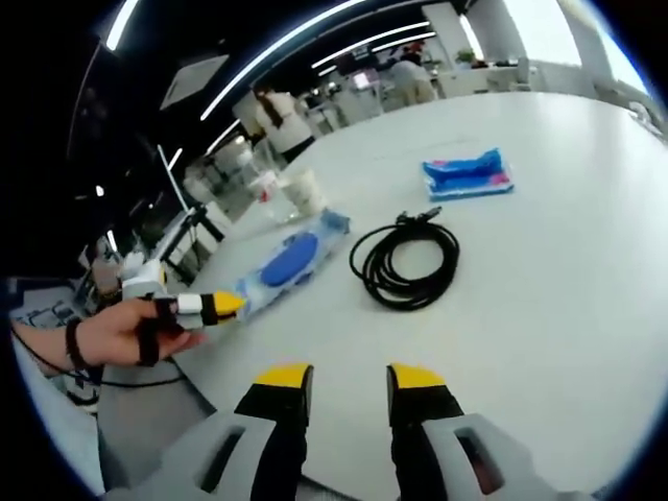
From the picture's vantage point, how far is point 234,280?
0.402 meters

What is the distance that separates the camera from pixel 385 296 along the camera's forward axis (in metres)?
0.216

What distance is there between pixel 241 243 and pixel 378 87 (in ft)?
10.215

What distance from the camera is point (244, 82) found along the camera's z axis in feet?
10.058

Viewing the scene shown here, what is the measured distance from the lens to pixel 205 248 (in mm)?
1692

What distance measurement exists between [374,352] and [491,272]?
0.130 meters

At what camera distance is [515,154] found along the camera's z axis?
0.852 ft

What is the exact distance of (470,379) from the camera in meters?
0.125

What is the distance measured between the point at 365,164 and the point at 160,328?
51.0 cm

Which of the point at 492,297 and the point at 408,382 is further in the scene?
the point at 492,297

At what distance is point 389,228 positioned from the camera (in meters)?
0.255

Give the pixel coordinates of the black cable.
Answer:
[405, 263]

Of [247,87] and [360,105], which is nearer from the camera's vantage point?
[360,105]

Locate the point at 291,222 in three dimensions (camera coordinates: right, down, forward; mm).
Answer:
(-106, -76, 446)

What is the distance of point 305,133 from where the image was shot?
187.2 cm

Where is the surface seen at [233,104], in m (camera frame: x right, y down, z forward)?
(-2.311, -3.261, 3.376)

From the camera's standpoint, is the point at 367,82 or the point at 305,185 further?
the point at 367,82

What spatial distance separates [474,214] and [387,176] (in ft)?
0.666
